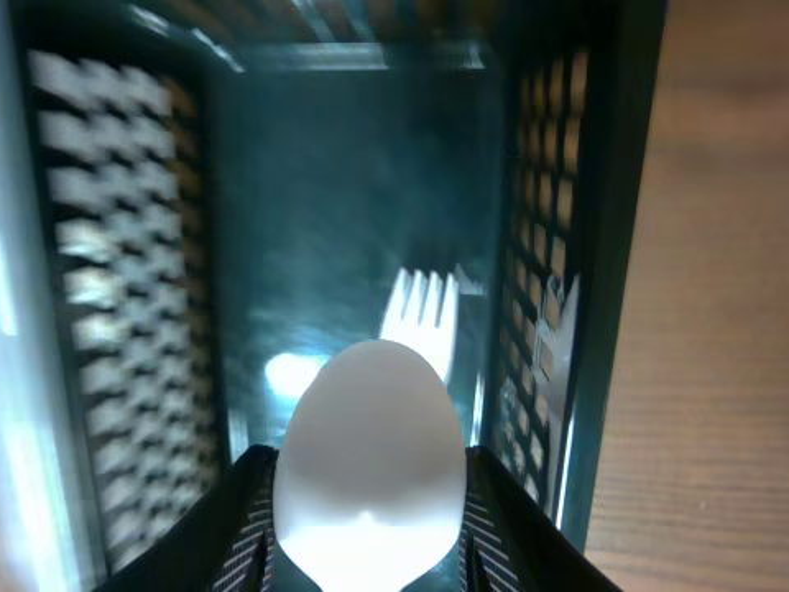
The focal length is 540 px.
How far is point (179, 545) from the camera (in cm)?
6.5
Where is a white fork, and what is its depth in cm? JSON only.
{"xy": [424, 301], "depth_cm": 18.9}
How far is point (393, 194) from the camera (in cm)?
18.0
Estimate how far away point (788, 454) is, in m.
0.190
